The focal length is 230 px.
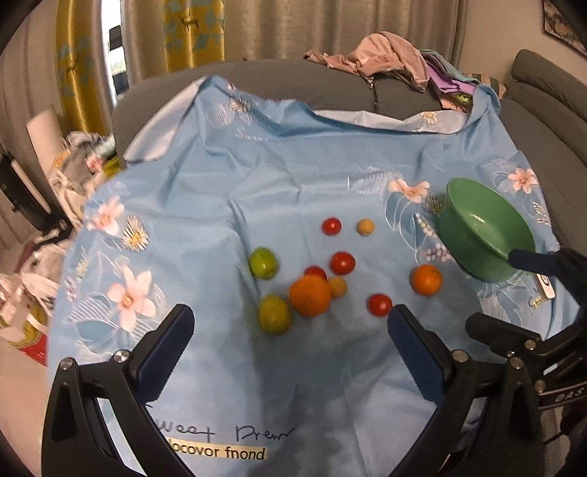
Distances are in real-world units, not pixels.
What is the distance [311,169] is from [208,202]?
0.236 m

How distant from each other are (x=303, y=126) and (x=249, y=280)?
0.430 m

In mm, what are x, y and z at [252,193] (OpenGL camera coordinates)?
(-80, 89, -450)

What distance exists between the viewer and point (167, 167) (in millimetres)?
527

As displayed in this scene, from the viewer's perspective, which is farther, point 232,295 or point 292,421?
point 232,295

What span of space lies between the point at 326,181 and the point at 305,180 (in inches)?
1.71

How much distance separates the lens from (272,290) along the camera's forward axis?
0.291 meters

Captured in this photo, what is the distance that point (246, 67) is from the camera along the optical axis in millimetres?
571

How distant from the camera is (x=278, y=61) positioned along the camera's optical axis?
0.581 m

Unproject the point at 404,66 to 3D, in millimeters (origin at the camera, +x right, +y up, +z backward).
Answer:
(341, 529, -508)

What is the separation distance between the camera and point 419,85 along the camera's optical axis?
53.6cm

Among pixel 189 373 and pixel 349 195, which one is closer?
pixel 189 373

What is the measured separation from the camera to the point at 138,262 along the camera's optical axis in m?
0.328

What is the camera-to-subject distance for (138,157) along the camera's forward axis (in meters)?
0.524

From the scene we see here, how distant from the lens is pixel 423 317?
236 millimetres

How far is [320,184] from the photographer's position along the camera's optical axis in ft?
1.491

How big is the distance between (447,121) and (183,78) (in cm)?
84.0

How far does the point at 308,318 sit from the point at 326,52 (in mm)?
1082

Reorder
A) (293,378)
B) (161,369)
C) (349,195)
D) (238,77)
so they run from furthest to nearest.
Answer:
(238,77) → (349,195) → (293,378) → (161,369)

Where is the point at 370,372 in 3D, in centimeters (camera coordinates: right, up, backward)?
(7.9, -13.6, -19.8)

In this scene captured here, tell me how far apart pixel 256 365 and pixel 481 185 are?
1.546 ft

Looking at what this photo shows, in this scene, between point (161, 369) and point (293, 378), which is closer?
point (161, 369)

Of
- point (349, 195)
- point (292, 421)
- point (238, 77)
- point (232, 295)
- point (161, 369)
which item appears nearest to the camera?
point (161, 369)
